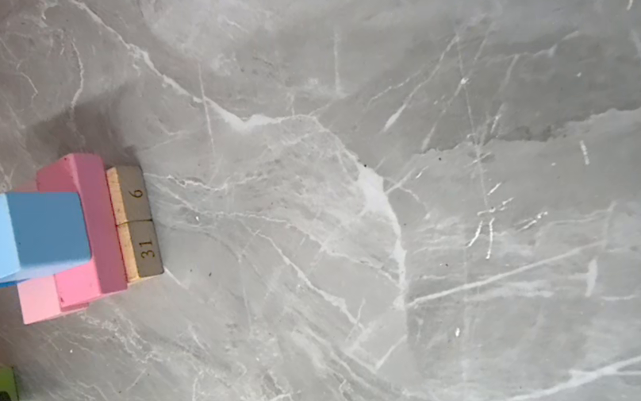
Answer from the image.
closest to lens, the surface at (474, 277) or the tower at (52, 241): surface at (474, 277)
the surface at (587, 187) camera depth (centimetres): 16
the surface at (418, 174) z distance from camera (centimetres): 19
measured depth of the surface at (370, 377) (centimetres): 21
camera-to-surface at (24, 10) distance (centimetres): 32
